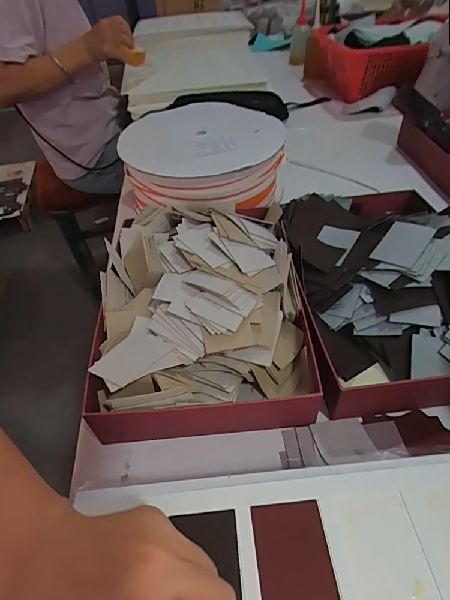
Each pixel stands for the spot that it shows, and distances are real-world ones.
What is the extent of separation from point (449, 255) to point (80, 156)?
1026mm

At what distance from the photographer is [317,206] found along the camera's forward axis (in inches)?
19.90

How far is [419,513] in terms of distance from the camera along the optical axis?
0.26 meters

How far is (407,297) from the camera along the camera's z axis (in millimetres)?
399

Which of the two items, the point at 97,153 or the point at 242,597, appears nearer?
the point at 242,597

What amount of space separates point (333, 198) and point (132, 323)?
0.32 metres

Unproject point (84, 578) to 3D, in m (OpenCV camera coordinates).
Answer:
(-0.065, 0.130, 0.175)

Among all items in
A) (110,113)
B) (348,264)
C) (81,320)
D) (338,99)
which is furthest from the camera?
(81,320)

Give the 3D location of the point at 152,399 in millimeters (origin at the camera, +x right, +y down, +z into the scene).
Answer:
(-63, 86, 325)

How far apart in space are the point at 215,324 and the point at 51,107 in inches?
35.09

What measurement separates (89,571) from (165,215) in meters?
0.38

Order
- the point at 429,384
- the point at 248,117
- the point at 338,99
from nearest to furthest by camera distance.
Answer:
the point at 429,384, the point at 248,117, the point at 338,99

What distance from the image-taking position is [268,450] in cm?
34.7

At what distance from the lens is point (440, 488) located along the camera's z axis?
0.27 metres

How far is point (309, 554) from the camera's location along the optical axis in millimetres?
251

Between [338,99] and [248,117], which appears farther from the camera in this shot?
[338,99]

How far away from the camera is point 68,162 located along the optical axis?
3.478 feet

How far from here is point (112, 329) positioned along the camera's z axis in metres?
0.40

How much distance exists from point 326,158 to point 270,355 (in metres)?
0.47

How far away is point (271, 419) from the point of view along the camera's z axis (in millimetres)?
349

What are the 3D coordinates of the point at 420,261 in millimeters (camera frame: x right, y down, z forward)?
(213, -42, 408)

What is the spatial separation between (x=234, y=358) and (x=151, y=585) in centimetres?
22.1
